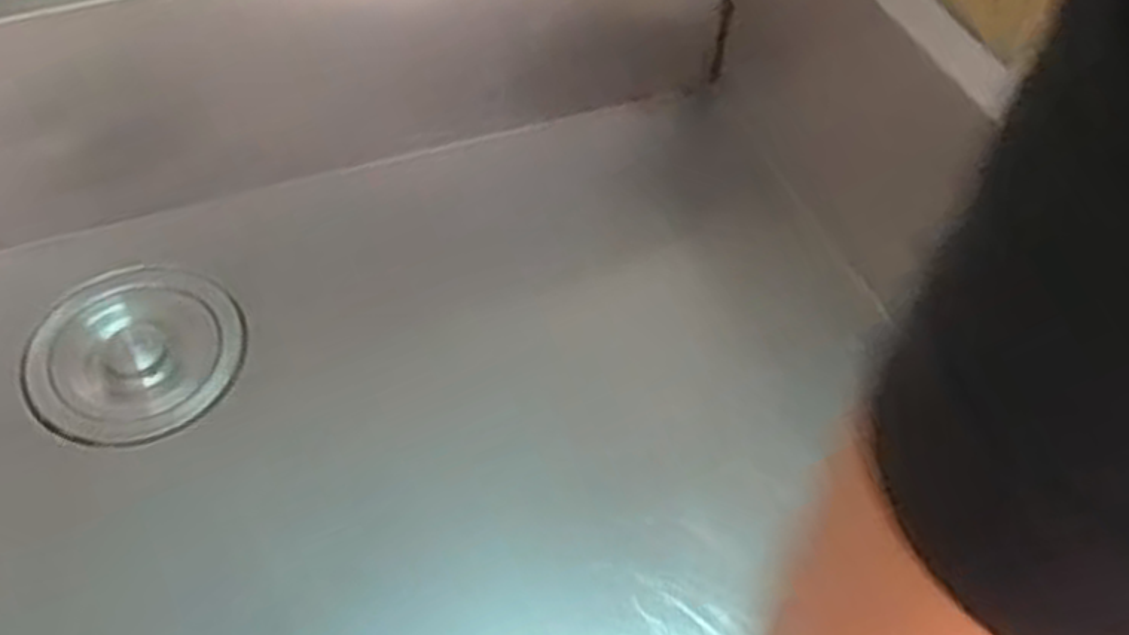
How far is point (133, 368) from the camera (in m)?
0.59
